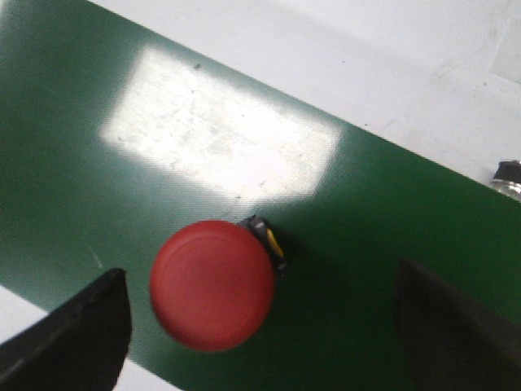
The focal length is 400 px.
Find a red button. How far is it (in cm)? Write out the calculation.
Position in the image: (212, 277)
Edge pixels: (212, 221), (212, 350)
Apparent size = 350 - 221 = 129 px
Real size ~ 3.5 cm
Depth = focal length * real size / apparent size = 400 * 3.5 / 129 = 10.9 cm
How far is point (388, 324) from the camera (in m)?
0.184
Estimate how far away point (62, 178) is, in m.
0.202
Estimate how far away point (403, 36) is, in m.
0.262
